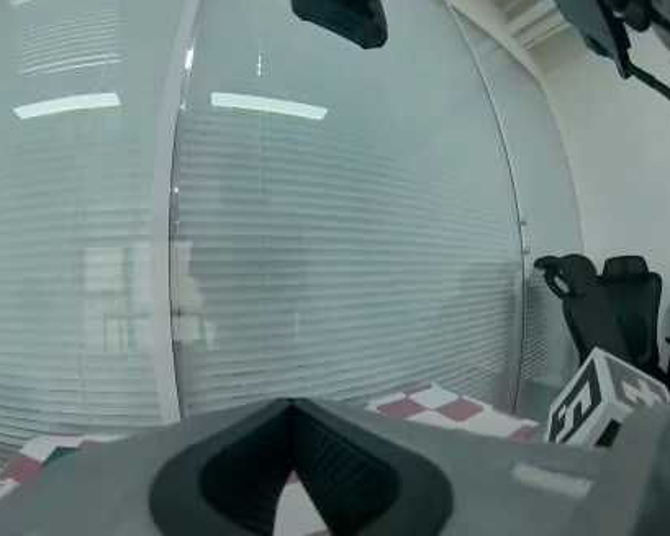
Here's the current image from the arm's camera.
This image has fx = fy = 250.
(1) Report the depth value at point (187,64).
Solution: It's about 34 cm away.
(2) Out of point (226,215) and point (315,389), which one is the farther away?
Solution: Point (315,389) is more distant.
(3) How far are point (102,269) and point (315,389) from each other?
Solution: Approximately 42 cm.
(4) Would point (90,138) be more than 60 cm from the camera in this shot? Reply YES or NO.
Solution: NO
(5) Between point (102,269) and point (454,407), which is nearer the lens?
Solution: Closer: point (102,269)
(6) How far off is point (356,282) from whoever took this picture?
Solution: Approximately 48 cm.
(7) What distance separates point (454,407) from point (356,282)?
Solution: 31 cm
